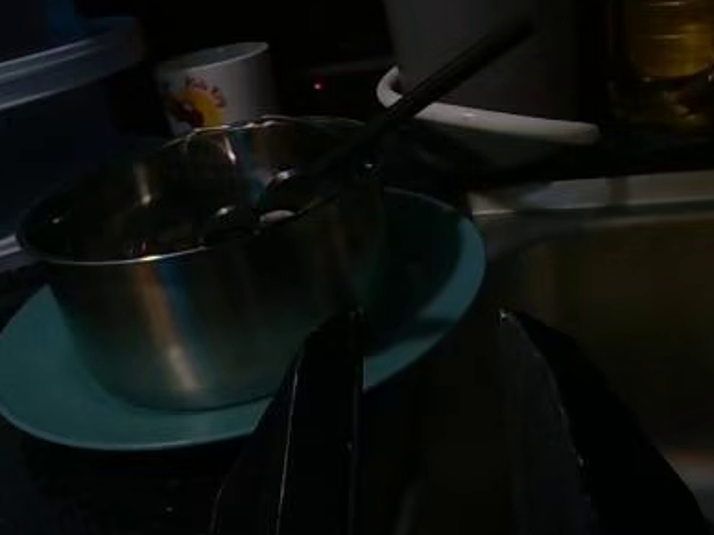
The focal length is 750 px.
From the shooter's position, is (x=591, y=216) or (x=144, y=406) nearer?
(x=144, y=406)

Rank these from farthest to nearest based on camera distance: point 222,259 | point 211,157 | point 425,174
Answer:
1. point 425,174
2. point 211,157
3. point 222,259

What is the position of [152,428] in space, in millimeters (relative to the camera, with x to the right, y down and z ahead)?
(-70, 55, 261)

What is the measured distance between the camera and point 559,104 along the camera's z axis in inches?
17.31

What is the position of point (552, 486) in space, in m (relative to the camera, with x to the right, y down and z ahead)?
(0.021, 0.023, 0.081)

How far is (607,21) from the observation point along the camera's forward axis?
0.468 meters

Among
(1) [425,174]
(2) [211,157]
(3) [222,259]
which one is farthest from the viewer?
(1) [425,174]

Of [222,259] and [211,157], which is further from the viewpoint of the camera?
[211,157]

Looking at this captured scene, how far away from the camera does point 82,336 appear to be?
28.0cm

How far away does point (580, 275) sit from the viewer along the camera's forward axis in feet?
1.462

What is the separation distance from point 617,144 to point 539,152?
5.6 centimetres

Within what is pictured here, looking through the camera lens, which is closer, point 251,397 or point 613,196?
point 251,397

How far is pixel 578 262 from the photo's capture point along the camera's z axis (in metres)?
0.443

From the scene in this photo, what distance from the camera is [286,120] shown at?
0.353m

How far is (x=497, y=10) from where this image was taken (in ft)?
1.328

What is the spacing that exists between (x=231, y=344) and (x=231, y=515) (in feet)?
0.619

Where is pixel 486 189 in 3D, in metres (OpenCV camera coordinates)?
(0.081, -0.049, 0.459)

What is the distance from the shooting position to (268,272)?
0.836 feet

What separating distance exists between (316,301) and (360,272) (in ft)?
0.077

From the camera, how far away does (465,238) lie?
12.55 inches

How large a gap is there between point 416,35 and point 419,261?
0.580 feet

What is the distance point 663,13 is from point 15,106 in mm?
392

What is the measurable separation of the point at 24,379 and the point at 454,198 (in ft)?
0.875
